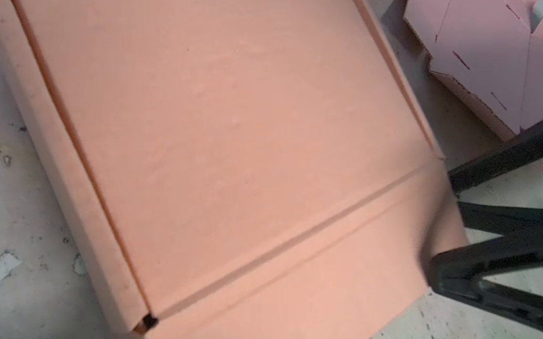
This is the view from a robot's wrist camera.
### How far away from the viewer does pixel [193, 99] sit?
11.6 cm.

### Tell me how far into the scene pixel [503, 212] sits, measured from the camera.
19.1 cm.

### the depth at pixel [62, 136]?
8.7 cm.

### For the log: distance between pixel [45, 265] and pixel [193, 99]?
7.2 cm.

